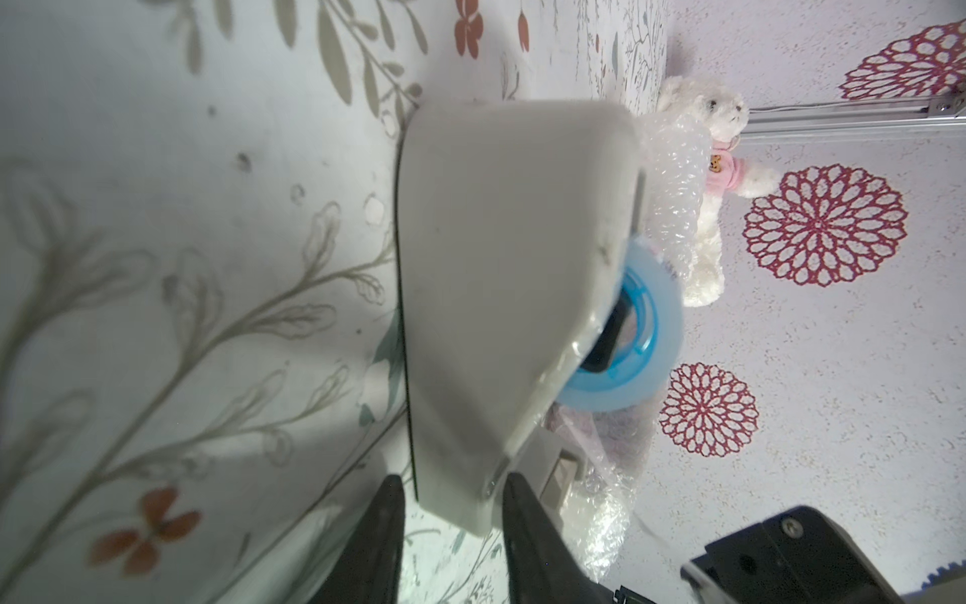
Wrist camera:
Distance between end-effector fingertips and the bubble wrap at (675, 137)? ~244 millimeters
